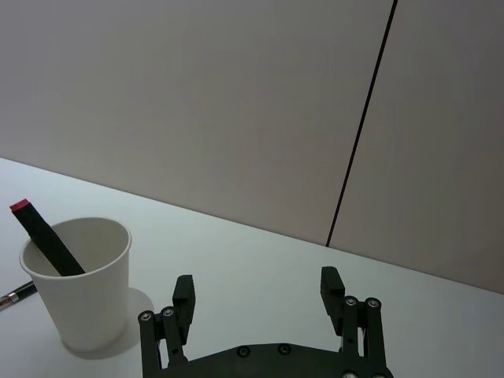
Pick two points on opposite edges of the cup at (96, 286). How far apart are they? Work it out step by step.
Physical size ≈ 12.8 cm
Opposite edges: (61, 222), (121, 332)
Size in pixels = √((121 − 61)² + (332 − 222)²) = 125 px
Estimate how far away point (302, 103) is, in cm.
41.0
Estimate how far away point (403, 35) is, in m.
0.341
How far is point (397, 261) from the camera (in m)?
0.469
